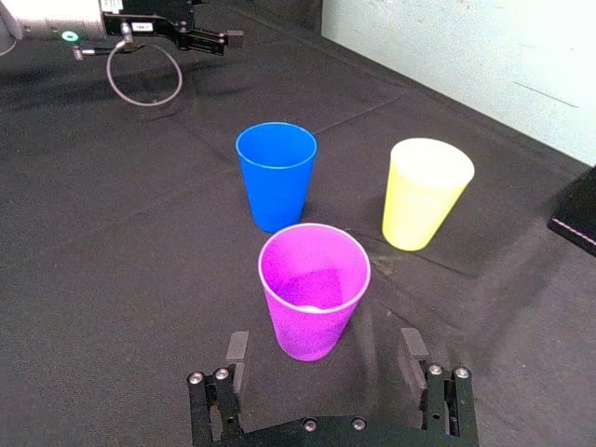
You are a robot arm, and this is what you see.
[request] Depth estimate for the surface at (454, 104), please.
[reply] About 52.5 centimeters
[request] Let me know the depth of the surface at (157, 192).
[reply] About 36.4 centimeters
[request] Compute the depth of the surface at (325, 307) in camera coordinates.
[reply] About 28.0 centimeters
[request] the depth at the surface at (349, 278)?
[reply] About 23.8 centimeters
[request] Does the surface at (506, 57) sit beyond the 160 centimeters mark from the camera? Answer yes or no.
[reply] No
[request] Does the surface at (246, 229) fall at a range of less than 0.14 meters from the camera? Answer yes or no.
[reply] No
